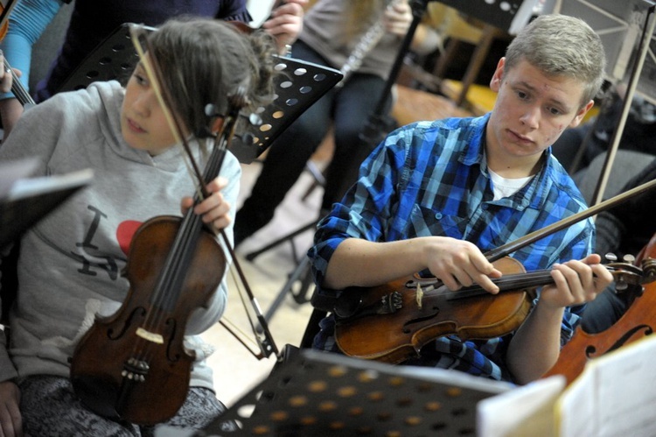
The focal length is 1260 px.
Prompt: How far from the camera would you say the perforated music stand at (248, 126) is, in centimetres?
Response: 228

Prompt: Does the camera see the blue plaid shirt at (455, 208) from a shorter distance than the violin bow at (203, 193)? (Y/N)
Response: N

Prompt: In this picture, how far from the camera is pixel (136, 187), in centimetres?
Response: 222

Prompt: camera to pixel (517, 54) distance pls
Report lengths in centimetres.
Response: 238

